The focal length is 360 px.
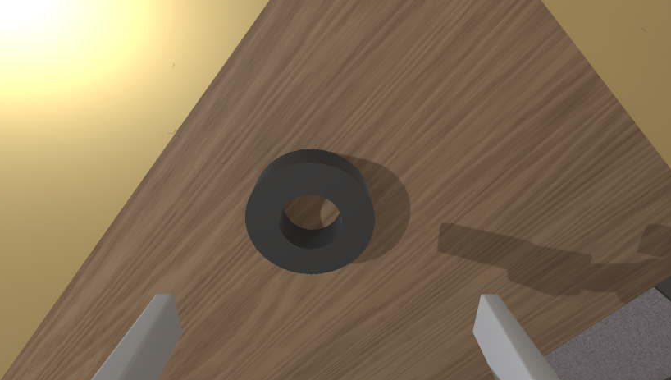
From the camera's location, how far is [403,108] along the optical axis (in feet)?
0.574

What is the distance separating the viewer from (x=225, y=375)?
257mm

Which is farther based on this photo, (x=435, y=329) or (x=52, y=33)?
(x=435, y=329)

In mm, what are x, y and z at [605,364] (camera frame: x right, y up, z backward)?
(1189, -768, -1552)

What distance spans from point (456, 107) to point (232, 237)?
0.461 ft

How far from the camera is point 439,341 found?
24.5cm

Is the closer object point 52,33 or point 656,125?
point 52,33

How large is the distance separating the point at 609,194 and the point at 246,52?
0.680 ft

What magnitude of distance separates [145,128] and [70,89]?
0.036m

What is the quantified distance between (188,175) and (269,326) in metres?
0.114

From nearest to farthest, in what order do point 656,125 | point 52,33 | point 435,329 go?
point 52,33 < point 656,125 < point 435,329

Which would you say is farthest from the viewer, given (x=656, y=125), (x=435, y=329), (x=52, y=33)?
(x=435, y=329)

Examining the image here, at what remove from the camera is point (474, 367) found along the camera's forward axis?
0.257 m

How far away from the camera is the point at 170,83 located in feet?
0.554

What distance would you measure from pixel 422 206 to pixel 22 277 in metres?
0.242

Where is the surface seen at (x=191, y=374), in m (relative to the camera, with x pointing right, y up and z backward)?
(-0.103, -0.132, -0.256)

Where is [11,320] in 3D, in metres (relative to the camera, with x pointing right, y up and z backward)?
(-0.208, -0.084, -0.232)

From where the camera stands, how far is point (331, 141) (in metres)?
0.182

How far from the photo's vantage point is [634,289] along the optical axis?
0.745ft

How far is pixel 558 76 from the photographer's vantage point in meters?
0.169

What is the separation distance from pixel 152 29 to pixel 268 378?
0.233 meters

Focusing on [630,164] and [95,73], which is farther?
[630,164]

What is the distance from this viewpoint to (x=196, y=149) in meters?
0.183
